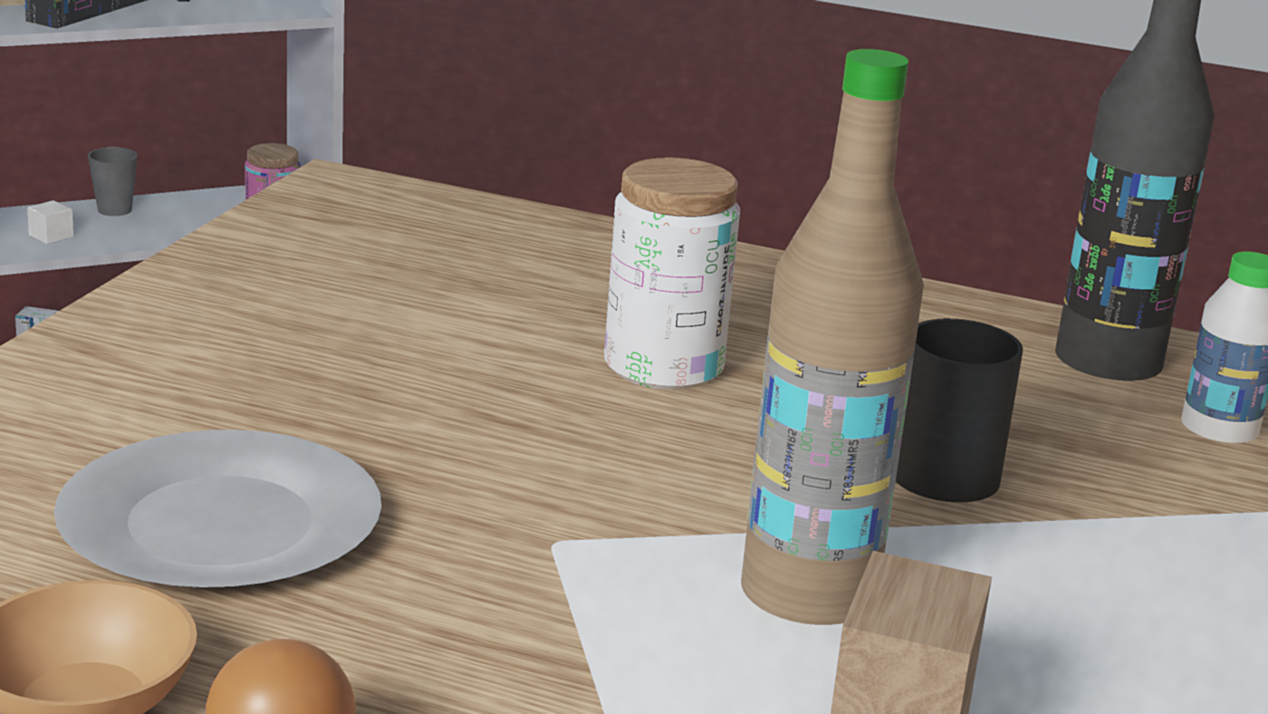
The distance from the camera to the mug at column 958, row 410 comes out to 116 centimeters.
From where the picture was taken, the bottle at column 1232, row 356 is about 127 centimeters away.
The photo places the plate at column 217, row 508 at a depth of 111 centimeters.
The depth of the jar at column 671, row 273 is 126 centimeters.
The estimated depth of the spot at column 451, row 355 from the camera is 132 centimeters.
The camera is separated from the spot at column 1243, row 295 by 126 centimeters.
